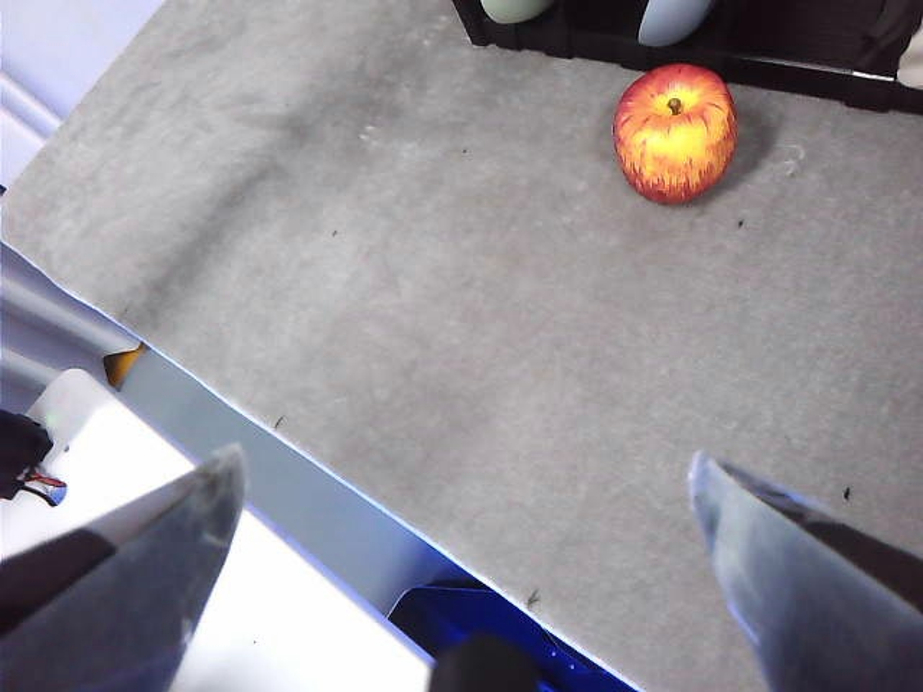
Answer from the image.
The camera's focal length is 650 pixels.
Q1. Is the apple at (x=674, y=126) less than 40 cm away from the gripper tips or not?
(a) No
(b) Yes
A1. b

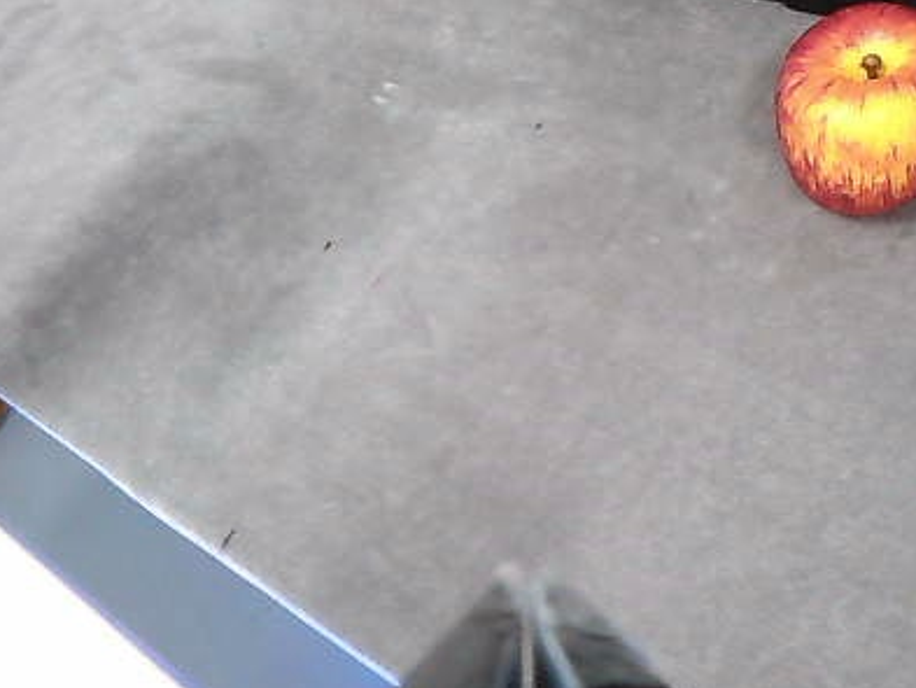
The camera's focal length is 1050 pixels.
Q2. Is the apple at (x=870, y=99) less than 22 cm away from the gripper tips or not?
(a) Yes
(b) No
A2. b

